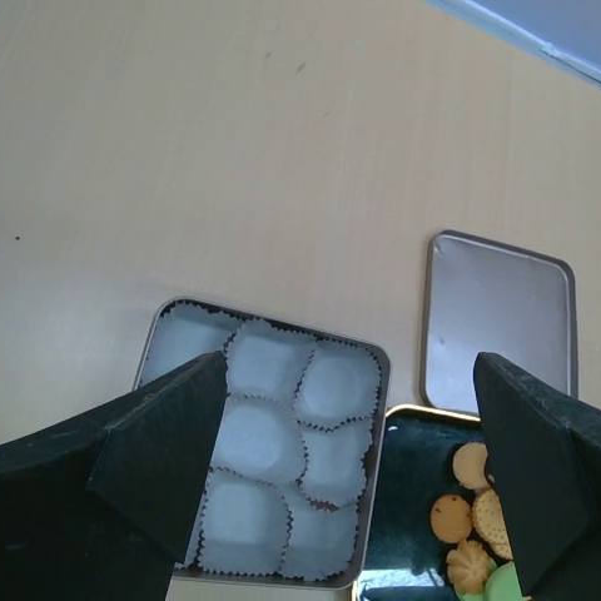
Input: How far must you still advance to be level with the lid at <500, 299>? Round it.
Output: I'd say 25 centimeters.
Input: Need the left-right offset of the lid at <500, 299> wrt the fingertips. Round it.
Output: Approximately 14 centimeters to the right.
